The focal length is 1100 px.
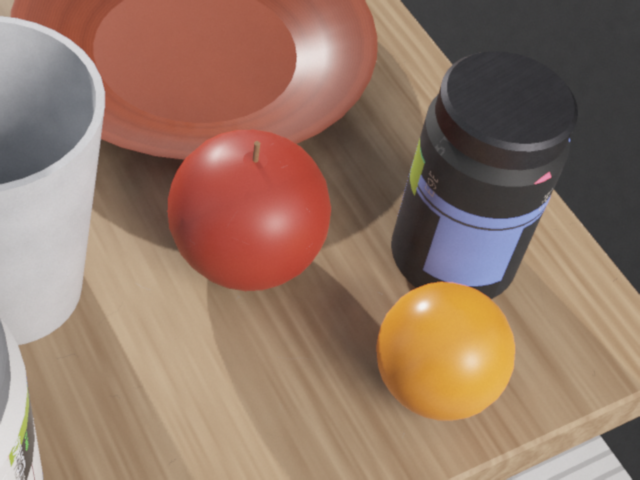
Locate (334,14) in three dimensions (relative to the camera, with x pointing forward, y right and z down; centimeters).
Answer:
(59.6, 0.8, -12.3)

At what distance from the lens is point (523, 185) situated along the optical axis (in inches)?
17.08

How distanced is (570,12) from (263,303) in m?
0.682

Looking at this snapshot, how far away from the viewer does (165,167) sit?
1.749ft

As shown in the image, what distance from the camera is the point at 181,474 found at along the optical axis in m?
0.435

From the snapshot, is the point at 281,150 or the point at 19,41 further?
the point at 281,150

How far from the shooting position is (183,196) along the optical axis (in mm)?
457

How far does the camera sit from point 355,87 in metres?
0.554

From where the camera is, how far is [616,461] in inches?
48.48

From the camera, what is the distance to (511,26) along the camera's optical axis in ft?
3.800

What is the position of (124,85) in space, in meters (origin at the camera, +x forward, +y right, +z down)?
(0.558, -0.099, -0.079)

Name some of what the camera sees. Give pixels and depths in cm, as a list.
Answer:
- ball [445,351]: 42.5 cm

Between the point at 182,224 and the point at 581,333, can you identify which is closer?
the point at 182,224

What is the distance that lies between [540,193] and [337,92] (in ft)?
0.487

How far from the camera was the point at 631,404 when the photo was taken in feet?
1.608

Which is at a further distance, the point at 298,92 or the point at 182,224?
the point at 298,92

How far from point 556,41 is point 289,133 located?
63.8 centimetres

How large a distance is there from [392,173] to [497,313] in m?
0.130
